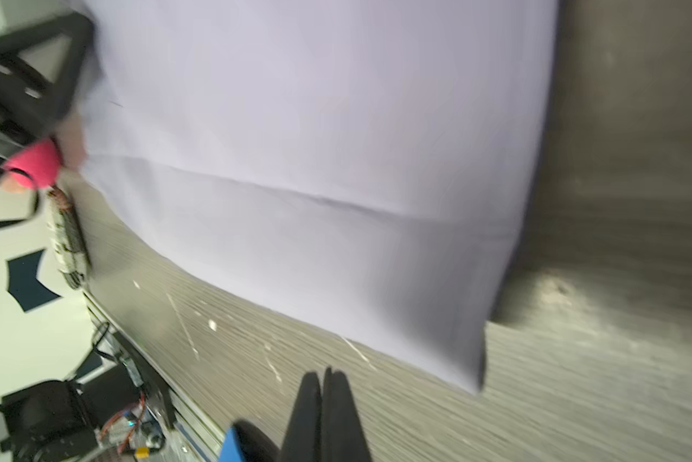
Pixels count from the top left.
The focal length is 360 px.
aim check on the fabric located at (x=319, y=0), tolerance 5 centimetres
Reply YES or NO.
NO.
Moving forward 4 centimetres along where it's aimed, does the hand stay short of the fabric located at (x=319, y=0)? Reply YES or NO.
YES.
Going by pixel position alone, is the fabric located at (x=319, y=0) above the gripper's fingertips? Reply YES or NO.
YES.
